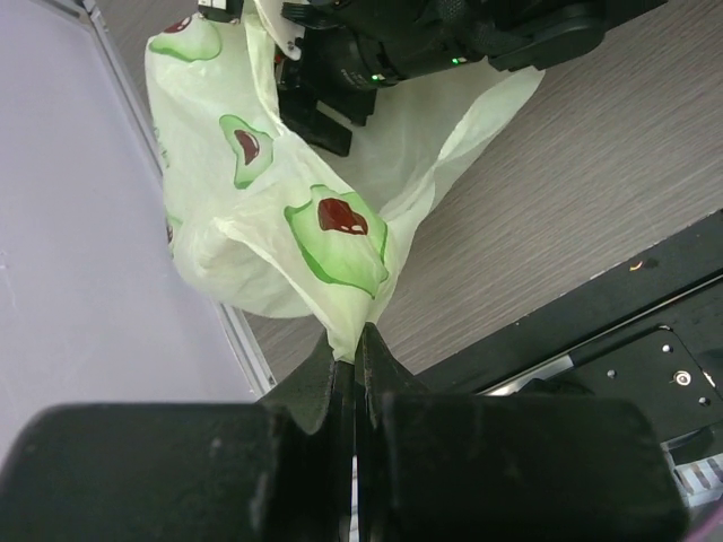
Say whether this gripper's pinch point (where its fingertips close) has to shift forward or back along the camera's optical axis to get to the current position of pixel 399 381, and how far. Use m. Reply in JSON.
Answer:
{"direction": "back", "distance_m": 0.058}

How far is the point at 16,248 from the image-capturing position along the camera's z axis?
15.76 inches

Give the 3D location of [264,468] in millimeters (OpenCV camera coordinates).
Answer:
(-7, 14, 32)

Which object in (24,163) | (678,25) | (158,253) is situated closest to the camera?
(678,25)

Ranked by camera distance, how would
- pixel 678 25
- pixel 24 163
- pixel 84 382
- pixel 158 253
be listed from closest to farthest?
1. pixel 678 25
2. pixel 84 382
3. pixel 24 163
4. pixel 158 253

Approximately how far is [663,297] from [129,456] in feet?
1.249

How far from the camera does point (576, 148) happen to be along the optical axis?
0.336 m

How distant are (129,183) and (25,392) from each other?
0.298m

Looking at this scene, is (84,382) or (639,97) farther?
(84,382)

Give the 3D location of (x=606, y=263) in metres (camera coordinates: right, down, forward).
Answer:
(0.182, -0.007, 0.329)

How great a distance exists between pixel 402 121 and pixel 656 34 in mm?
190

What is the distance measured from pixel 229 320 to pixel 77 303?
0.159 meters

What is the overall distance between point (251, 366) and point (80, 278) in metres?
0.199

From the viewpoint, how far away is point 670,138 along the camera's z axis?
30.9cm

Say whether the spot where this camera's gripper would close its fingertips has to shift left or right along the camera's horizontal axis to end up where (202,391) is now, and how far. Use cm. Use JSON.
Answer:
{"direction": "left", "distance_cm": 17.0}

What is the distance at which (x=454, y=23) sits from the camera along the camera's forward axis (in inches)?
8.80

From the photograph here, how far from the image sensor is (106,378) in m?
0.403

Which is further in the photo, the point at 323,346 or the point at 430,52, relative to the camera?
the point at 430,52

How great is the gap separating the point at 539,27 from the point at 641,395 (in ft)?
0.858

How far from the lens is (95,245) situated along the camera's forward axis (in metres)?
0.470

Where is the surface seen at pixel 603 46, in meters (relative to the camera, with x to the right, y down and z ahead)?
(0.180, -0.169, 0.326)

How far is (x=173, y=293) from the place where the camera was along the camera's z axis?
522 millimetres

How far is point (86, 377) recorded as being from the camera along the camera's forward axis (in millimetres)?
390

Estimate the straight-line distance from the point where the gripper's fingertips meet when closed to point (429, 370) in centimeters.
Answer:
25.9

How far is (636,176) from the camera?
1.046 ft

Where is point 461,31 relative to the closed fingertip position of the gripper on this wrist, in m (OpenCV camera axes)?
(0.055, -0.144, 0.078)

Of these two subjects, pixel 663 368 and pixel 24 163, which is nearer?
pixel 663 368
